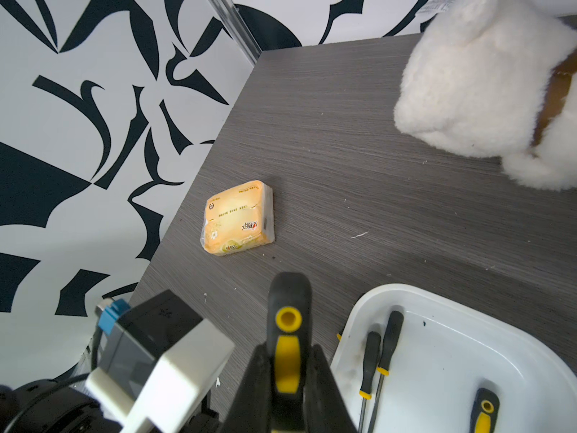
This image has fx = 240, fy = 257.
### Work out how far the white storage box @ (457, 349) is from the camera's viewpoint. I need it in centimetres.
Somewhere near 23.5 centimetres.

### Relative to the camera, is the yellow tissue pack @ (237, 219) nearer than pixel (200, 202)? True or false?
True.

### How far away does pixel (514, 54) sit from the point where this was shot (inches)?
The camera is 7.5 inches from pixel (514, 54).

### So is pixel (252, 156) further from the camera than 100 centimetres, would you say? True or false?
False.

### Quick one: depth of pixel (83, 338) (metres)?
About 0.563 metres from the camera.

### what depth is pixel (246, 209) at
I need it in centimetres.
It's 40.6 centimetres away.

